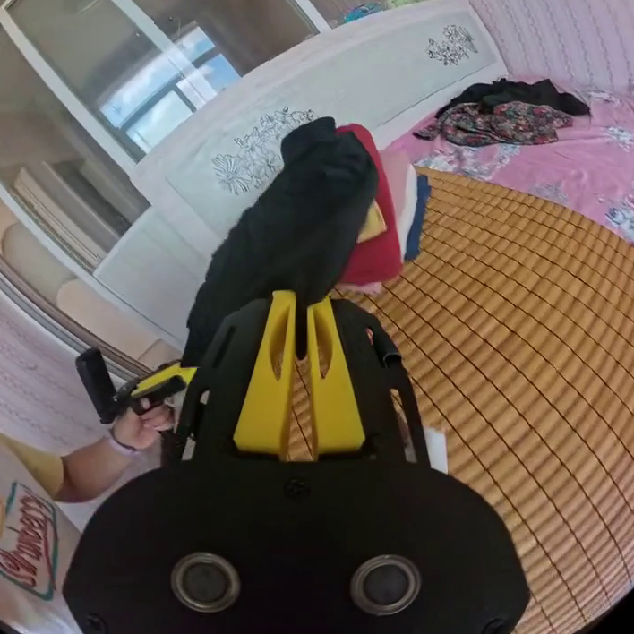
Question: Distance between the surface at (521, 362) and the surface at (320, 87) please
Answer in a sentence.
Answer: The 3D distance between the surface at (521, 362) and the surface at (320, 87) comes to 111.2 centimeters.

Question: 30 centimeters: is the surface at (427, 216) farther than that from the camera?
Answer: yes

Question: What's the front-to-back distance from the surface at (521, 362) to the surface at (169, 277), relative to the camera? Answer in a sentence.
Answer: Relative to the camera, the surface at (169, 277) is deeper than the surface at (521, 362) by 78.8 centimeters.

